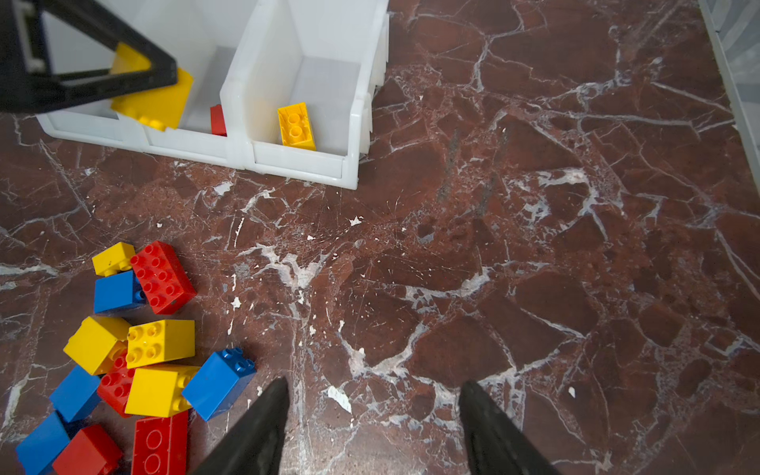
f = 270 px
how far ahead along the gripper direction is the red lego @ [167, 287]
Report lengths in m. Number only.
0.148
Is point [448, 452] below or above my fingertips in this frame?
below
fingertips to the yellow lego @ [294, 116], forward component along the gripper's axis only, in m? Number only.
0.260
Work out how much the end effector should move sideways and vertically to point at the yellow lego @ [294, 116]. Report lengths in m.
0.080 to the left; 0.068 up
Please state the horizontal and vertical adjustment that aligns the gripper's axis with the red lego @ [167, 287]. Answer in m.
0.190 to the left; 0.066 down
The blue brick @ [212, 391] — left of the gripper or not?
yes
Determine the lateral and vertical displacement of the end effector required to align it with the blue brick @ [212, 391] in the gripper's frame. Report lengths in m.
0.127 to the left; 0.115 down
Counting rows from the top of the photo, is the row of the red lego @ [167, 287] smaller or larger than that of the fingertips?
smaller
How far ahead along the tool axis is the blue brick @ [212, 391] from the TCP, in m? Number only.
0.083
